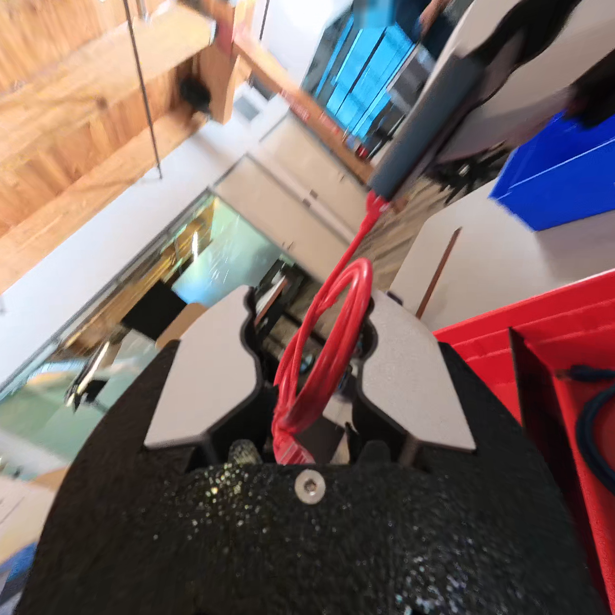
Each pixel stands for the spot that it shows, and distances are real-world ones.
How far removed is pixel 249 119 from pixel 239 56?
1.23m

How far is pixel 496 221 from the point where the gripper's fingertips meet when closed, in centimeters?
57.9

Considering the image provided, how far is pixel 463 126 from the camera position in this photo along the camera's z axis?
0.449 feet

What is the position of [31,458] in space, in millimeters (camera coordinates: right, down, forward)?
(-2878, 1573, 2688)

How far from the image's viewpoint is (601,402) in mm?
227

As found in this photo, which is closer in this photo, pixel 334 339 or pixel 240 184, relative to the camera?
pixel 334 339

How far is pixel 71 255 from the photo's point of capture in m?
3.12

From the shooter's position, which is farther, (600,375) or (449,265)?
(449,265)

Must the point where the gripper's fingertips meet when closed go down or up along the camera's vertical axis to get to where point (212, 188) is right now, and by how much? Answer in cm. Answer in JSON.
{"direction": "up", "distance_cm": 180.3}

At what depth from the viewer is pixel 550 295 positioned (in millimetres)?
229

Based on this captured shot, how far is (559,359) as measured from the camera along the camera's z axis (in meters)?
0.26

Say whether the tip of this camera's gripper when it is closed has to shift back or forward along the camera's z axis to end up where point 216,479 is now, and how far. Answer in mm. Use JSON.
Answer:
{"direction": "back", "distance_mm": 94}

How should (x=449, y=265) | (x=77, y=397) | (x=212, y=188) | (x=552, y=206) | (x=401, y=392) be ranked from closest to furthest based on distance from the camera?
(x=401, y=392)
(x=552, y=206)
(x=449, y=265)
(x=77, y=397)
(x=212, y=188)

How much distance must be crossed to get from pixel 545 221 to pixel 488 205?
0.23m

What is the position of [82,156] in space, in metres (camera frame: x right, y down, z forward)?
(-2.640, -1.766, 3.023)

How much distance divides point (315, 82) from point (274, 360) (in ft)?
18.42

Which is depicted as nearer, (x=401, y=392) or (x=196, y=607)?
(x=196, y=607)

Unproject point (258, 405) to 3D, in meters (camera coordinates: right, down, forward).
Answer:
(-0.014, 0.028, 0.074)

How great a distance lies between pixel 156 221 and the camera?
3.56 metres

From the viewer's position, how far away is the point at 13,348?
9.193 ft

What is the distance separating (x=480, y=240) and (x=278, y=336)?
4.55 meters

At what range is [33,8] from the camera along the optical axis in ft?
6.17

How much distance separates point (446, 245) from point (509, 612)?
2.313ft

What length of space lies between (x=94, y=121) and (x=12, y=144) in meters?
1.14

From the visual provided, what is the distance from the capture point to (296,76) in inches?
168.63

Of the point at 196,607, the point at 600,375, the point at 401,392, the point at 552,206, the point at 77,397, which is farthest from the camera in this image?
the point at 77,397

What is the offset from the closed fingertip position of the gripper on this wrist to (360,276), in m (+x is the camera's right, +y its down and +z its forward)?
(0.024, -0.005, -0.024)
